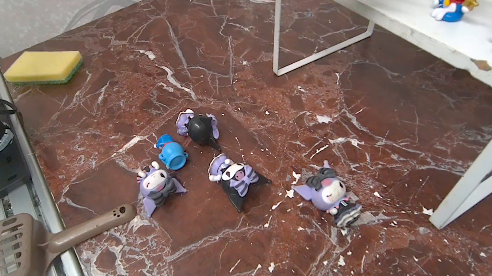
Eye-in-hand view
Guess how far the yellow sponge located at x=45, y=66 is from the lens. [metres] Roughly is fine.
0.53 m
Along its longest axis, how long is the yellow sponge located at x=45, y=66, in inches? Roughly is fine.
5 in
